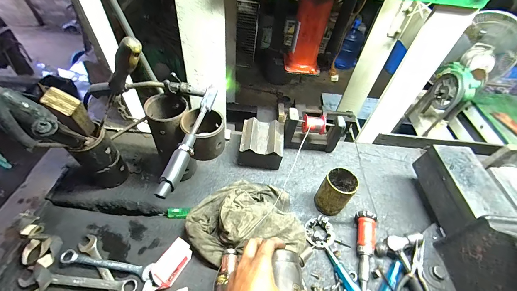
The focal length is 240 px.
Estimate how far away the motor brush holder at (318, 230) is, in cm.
58.1
